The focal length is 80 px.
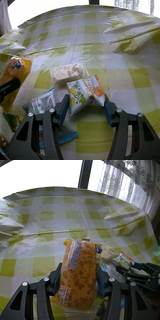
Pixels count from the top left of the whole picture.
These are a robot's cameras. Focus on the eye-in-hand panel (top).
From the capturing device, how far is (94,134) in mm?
91

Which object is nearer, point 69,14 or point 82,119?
point 82,119

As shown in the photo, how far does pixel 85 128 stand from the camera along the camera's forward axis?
0.322ft

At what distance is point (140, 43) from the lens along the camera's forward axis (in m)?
0.143

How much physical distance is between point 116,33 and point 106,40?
46mm

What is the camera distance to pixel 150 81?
0.393 feet

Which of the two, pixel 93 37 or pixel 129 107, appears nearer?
pixel 129 107

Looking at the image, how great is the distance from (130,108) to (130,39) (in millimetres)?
193

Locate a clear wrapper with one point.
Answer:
[68,72]

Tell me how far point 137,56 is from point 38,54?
1.066ft

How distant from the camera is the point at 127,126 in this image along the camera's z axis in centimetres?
4.9

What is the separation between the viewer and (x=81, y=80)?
0.118 m

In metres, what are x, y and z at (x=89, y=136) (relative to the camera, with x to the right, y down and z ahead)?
(0.012, 0.084, 0.090)

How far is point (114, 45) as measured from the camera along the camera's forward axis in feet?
0.639

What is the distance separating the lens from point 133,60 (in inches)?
6.25

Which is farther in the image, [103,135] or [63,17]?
[63,17]

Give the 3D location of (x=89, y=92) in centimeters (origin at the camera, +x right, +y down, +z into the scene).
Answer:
(1.4, 1.7, 10.3)

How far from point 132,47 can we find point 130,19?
15.9 centimetres
